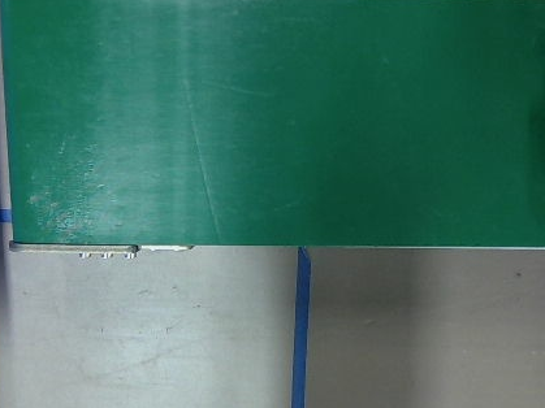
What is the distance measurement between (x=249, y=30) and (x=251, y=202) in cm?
10.2

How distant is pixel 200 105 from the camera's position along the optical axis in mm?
370

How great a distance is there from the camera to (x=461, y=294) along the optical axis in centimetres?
45.0

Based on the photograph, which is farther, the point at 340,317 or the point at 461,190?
the point at 340,317

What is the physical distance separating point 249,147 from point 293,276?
121 millimetres

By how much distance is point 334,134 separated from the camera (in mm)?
371

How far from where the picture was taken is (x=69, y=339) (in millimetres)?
454

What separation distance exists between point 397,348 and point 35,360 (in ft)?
0.91

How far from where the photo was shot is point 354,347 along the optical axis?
45.4 cm

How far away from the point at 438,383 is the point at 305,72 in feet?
0.85

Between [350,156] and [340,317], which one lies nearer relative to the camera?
[350,156]

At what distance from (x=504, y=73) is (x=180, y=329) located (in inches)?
11.21

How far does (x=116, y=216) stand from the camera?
375 mm

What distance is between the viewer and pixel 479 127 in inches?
14.62

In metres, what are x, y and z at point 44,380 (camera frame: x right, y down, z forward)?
(-0.175, 0.135, 0.456)

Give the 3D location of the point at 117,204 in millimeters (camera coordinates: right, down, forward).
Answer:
(-96, 1, 375)

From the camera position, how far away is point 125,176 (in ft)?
1.23

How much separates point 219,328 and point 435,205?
186 mm

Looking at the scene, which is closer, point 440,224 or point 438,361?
point 440,224

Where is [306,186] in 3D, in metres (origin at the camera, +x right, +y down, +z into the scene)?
(0.021, -0.011, 0.374)

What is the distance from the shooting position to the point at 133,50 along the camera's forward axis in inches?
14.46
